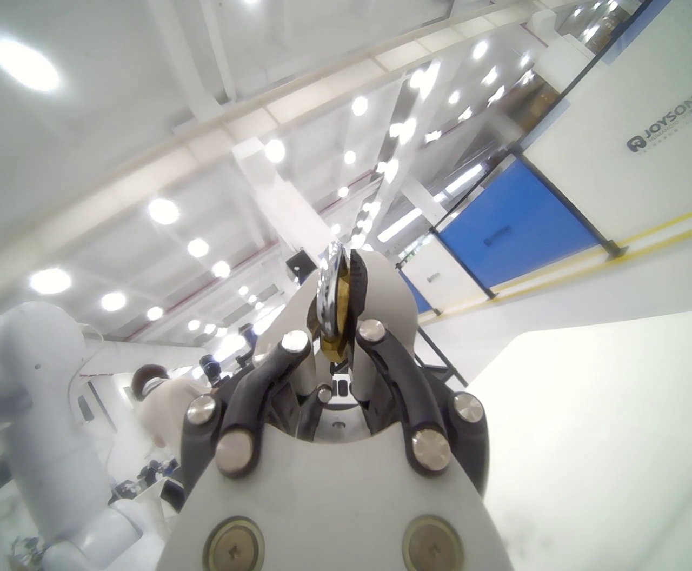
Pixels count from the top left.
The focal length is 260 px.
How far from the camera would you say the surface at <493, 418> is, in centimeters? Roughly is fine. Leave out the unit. 45
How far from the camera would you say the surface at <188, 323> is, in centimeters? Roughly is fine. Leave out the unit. 519
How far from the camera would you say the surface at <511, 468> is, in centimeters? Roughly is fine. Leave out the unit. 33
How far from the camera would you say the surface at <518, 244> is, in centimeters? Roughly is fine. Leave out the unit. 240
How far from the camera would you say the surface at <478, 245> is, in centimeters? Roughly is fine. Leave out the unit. 278
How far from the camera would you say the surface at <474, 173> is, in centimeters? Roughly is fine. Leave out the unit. 531
